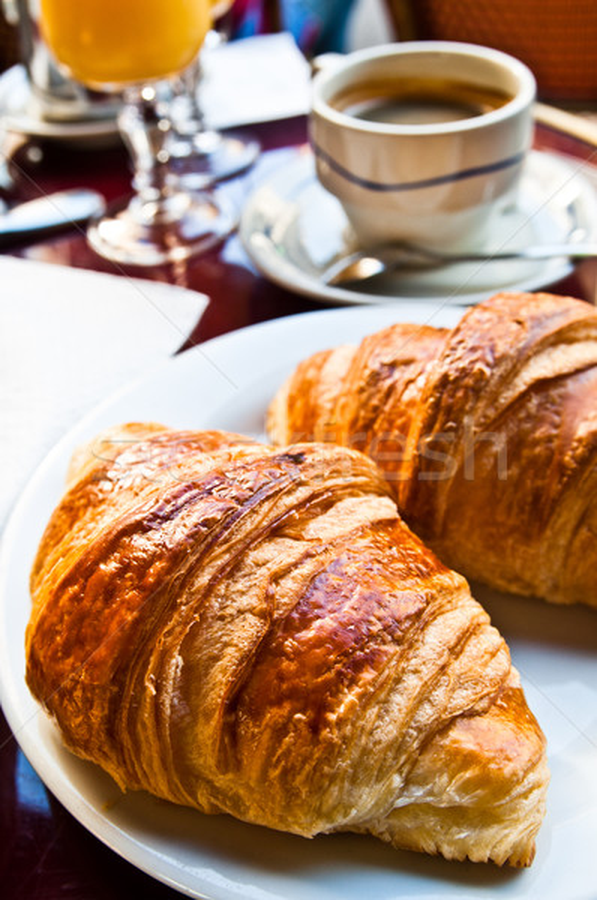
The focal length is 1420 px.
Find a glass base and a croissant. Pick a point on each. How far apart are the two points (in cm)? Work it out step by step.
Glass base: pixel (162, 230), depth ≈ 58.0 cm
Croissant: pixel (279, 650), depth ≈ 35.7 cm
Offset in the image plane ≈ 14.9 cm
Depth offset = 58.0 - 35.7 = 22.3 cm
Total distance = √(offset in the image plane² + depth offset²) = √(14.9² + 22.3²) = 26.8 cm
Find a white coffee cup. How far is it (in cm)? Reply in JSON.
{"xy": [420, 143], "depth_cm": 49.4}
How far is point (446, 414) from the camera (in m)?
0.400
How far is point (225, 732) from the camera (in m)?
0.354
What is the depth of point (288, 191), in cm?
57.2
